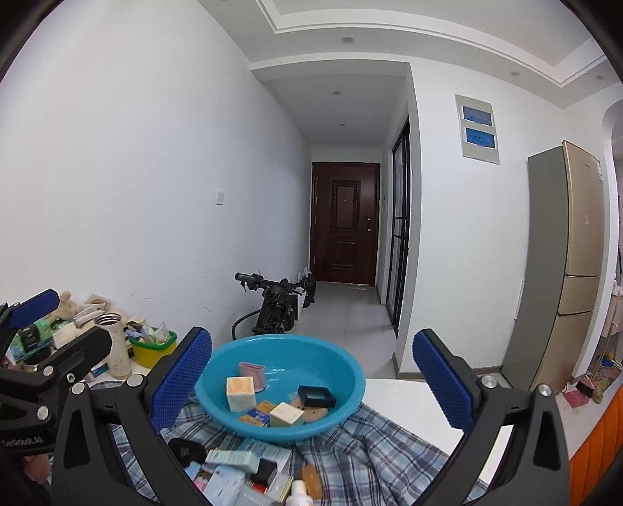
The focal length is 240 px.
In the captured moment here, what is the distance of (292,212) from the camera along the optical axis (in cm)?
306.0

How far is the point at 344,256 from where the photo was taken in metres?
4.221

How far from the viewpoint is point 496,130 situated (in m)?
1.139

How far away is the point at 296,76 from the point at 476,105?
1.450 metres

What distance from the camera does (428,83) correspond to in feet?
3.955

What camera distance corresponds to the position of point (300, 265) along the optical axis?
3744mm

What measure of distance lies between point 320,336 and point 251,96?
229.1 centimetres

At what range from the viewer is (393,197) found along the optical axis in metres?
3.023

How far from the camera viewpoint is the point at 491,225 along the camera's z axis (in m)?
1.283

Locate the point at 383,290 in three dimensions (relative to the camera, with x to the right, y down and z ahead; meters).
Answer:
(1.070, 0.448, 3.361)

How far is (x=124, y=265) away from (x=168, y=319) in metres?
0.378

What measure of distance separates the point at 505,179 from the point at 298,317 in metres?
2.529

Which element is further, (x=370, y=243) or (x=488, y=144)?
(x=370, y=243)

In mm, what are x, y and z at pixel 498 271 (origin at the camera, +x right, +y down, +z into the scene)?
(1340, 83, 1311)

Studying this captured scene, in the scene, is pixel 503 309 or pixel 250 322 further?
pixel 250 322

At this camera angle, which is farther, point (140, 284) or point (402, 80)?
point (402, 80)

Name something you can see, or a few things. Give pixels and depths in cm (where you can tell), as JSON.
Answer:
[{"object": "black frame box", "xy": [316, 395], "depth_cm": 44.8}, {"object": "bicycle", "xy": [277, 308]}, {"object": "steel flask", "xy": [115, 346]}, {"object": "yellow tub", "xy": [152, 350], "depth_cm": 48.8}, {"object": "small bottle", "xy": [298, 494]}, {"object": "plaid cloth", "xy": [382, 448], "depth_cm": 29.9}]

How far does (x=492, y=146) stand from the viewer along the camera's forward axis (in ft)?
3.862
